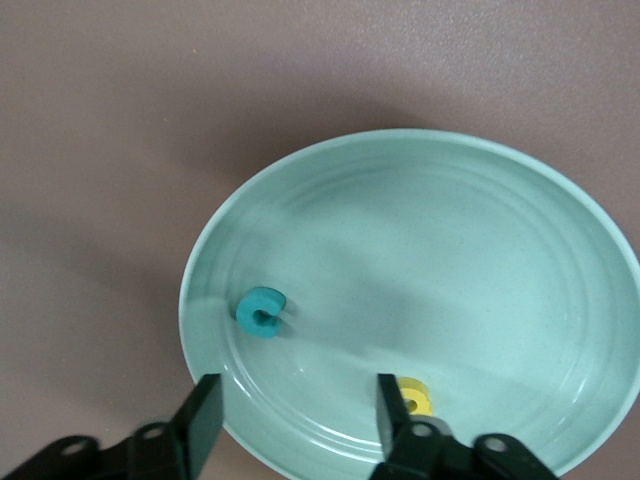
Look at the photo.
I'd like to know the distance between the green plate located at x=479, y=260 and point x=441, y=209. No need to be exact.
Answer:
29mm
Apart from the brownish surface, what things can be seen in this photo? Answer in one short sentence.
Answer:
There is a pale green plate, a small teal curled piece, a small yellow piece and two black gripper fingers.
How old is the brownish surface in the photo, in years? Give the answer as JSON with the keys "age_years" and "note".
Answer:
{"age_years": null, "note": "The photo can't show how old the surface is."}
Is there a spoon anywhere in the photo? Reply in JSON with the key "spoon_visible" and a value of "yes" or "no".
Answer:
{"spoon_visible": "no"}
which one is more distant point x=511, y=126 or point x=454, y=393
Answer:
point x=454, y=393
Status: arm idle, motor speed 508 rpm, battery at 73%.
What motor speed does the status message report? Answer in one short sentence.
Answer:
The reported motor speed is 508 rpm.
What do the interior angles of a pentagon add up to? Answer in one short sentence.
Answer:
The interior angles of a pentagon add up to 540 degrees.
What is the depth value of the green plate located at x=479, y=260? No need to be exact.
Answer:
169mm
